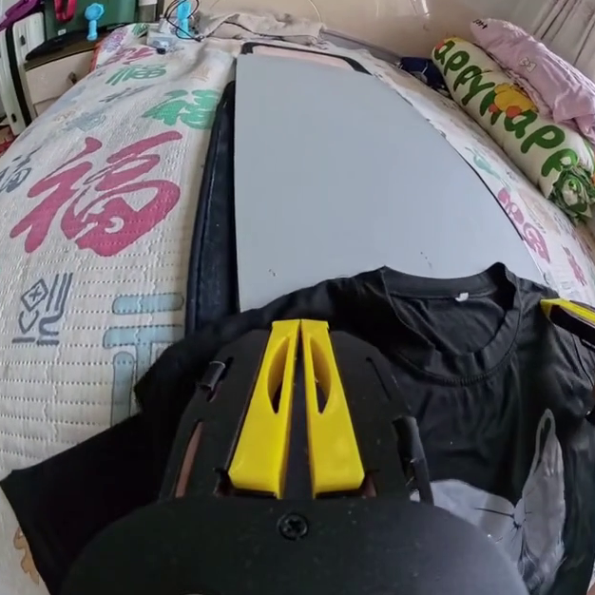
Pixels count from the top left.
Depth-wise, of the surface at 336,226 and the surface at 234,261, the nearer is the surface at 234,261.
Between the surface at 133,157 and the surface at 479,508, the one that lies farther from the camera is the surface at 133,157.
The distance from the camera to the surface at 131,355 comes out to 9 inches.
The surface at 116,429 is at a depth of 7 inches.
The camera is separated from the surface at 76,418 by 7 inches.
